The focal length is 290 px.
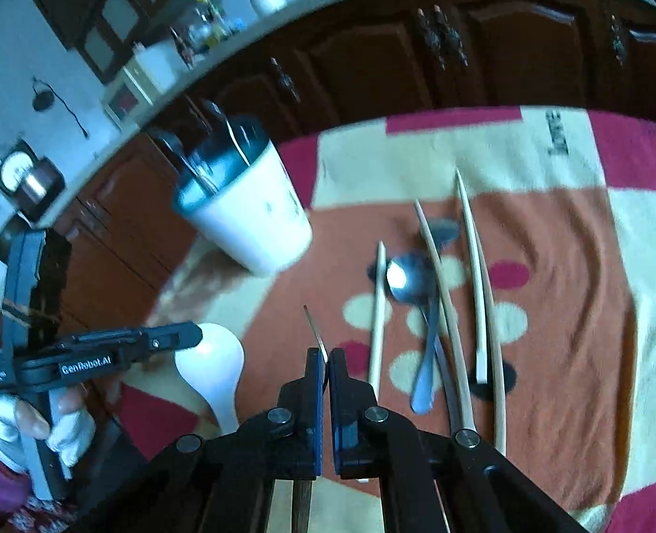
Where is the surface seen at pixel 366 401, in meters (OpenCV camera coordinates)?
(0.013, 0.045, 0.089)

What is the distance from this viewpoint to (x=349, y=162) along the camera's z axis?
333mm

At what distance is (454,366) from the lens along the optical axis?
16.6 centimetres

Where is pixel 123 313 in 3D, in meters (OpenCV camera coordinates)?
(-0.873, 0.191, 1.013)

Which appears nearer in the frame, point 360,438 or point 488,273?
point 360,438

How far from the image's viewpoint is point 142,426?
0.804 feet

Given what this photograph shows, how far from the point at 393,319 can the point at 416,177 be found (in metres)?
0.157

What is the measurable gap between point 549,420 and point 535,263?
4.65 inches

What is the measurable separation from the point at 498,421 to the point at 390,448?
0.379 feet

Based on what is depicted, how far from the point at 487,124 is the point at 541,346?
8.85 inches

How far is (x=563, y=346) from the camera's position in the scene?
5.52 inches

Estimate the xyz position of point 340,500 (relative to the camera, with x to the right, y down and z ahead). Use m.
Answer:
(0.009, 0.146, 0.141)

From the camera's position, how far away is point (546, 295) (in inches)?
6.58

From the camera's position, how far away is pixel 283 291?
0.286 metres

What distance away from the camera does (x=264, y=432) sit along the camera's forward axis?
0.070m

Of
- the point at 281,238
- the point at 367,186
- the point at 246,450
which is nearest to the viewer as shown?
the point at 246,450

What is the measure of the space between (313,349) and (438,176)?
23.3cm

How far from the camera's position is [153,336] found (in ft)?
0.580

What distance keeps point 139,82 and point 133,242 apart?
793 millimetres

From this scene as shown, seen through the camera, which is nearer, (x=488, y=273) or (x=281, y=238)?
(x=488, y=273)

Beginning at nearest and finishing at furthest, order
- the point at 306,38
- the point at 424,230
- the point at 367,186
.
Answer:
the point at 424,230 < the point at 367,186 < the point at 306,38

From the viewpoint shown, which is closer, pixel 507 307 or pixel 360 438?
pixel 360 438

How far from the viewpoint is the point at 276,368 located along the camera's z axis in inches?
9.03
